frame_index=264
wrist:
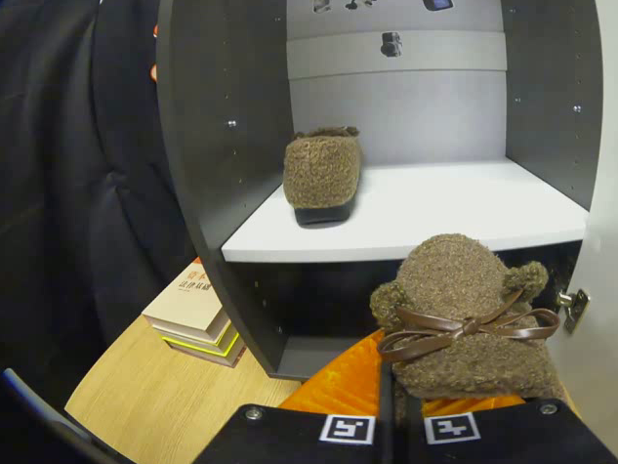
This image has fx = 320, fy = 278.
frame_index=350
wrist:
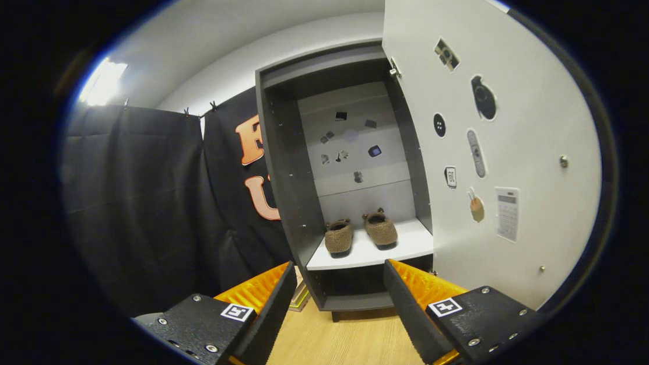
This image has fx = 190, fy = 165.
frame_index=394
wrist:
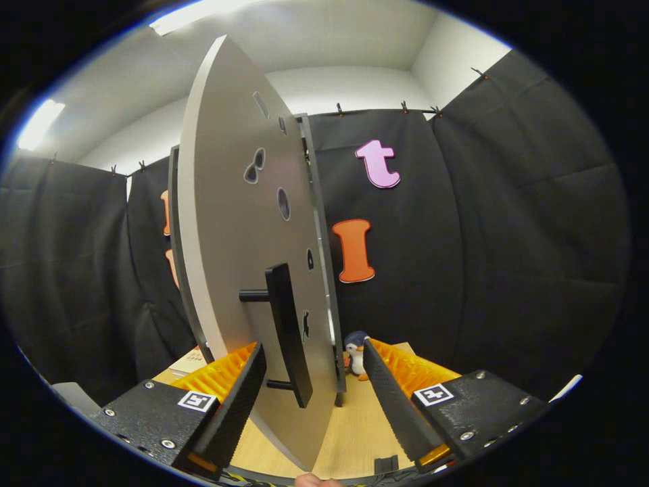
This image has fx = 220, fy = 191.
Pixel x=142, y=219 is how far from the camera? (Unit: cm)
about 100.2 cm

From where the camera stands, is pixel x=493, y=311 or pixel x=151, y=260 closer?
pixel x=493, y=311

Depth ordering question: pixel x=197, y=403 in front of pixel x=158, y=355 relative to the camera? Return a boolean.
true

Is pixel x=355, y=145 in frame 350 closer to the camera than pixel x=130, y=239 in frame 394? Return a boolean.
true

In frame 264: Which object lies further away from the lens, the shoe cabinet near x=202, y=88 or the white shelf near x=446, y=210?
the white shelf

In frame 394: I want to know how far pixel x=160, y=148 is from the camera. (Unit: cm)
about 109.8 cm

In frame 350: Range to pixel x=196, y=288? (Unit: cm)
about 79.0 cm

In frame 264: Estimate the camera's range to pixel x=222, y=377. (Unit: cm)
about 47.4 cm

